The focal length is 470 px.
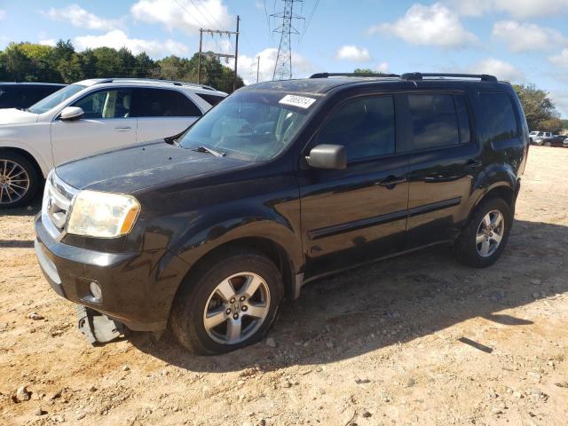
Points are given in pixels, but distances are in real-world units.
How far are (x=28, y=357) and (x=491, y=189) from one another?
4286mm

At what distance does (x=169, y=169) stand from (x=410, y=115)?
2.13 meters

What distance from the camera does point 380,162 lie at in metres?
3.75

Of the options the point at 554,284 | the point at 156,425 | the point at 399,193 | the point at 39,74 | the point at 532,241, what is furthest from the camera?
the point at 39,74

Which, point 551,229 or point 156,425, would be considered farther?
point 551,229

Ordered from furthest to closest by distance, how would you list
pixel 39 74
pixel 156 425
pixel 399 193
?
pixel 39 74 → pixel 399 193 → pixel 156 425

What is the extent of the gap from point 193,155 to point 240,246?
851mm

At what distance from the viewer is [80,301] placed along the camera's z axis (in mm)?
2820

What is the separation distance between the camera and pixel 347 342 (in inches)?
135

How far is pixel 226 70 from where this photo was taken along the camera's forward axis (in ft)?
257

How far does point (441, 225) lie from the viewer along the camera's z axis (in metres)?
4.36

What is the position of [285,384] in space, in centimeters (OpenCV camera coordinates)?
(1, 107, 290)

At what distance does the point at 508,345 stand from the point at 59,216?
10.8ft

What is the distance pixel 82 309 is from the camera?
3383 mm

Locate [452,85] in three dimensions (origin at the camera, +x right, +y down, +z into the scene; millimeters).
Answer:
(1599, -1211, 4430)

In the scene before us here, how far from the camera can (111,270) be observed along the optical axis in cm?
264

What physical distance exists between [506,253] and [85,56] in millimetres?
68362

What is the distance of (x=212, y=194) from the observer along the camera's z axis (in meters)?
2.93

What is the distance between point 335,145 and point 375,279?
73.1 inches

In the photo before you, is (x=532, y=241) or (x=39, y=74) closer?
(x=532, y=241)

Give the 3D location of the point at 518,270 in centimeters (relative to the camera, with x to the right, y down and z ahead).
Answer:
(251, 61, 498)

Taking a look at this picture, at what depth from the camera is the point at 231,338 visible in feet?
10.5

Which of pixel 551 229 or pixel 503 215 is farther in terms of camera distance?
pixel 551 229
